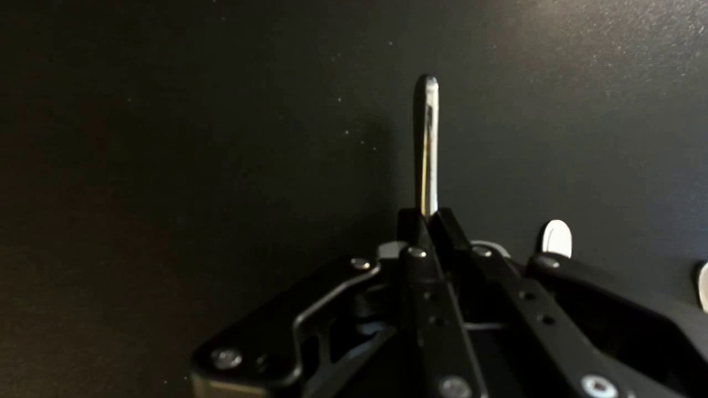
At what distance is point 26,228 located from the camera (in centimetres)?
15.7

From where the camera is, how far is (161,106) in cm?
17.1

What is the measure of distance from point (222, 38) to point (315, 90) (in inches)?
1.80

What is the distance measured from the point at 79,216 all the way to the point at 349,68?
0.131m

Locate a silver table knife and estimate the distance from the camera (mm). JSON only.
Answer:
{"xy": [431, 144], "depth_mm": 169}

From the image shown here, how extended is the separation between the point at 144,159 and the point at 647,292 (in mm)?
180

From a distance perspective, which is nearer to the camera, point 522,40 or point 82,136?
point 82,136

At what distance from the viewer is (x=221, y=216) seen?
0.174m

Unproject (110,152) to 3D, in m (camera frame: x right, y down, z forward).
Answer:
(-0.100, -0.019, 0.165)

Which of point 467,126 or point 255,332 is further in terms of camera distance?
point 467,126

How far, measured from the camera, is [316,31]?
7.47 inches

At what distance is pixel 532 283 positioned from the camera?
104mm

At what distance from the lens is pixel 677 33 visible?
240 mm

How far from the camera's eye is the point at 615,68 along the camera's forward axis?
228 mm

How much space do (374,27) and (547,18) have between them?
0.098 meters

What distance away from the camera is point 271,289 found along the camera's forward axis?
176 mm

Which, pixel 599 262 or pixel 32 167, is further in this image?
pixel 599 262

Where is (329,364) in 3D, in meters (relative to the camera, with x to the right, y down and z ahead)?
(-0.007, 0.045, 0.110)
